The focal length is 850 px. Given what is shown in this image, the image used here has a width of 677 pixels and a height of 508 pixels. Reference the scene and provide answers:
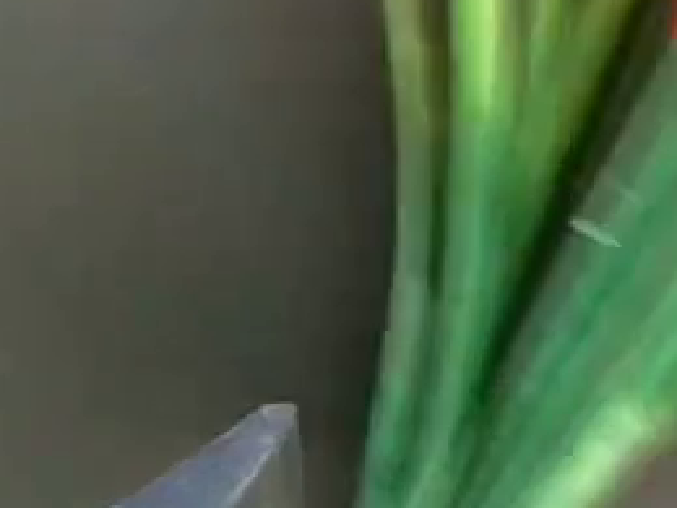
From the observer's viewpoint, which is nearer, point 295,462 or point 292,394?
point 295,462

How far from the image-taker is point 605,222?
100 millimetres

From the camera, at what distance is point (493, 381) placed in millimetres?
111

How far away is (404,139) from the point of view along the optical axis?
11.1cm

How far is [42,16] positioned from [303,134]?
0.113 ft

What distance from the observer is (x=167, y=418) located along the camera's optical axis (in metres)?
0.127

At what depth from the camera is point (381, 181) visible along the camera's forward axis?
11.5 cm

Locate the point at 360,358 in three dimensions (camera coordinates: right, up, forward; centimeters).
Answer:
(0.4, -1.5, 12.1)

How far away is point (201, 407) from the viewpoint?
12.6 centimetres

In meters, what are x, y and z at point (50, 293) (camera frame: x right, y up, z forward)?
(-0.039, -0.006, 0.123)

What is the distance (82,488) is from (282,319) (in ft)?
0.134

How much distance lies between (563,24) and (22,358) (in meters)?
0.087

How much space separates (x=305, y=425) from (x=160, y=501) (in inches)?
1.95

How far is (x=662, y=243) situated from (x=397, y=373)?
41 millimetres

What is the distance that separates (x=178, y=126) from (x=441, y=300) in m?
0.041

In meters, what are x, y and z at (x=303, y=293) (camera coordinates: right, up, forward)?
(-0.004, -0.006, 0.119)

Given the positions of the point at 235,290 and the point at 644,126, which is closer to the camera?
the point at 644,126

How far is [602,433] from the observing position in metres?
0.103

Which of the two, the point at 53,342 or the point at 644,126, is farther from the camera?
the point at 53,342

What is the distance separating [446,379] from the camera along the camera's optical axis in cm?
11.1

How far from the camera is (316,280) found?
0.119 metres
